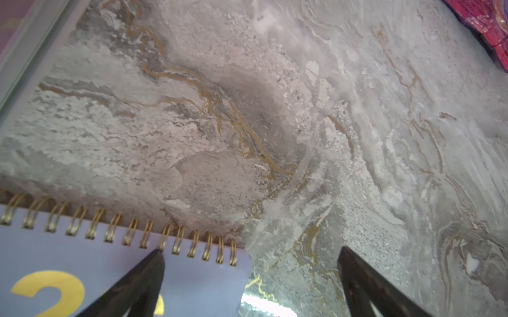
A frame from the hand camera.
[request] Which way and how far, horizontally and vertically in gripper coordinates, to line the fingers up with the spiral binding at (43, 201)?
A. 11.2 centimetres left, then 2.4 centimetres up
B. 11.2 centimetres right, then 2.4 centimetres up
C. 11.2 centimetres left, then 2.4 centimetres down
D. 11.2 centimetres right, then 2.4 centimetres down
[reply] A.
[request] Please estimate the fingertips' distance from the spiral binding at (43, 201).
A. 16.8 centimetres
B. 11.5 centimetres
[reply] B.
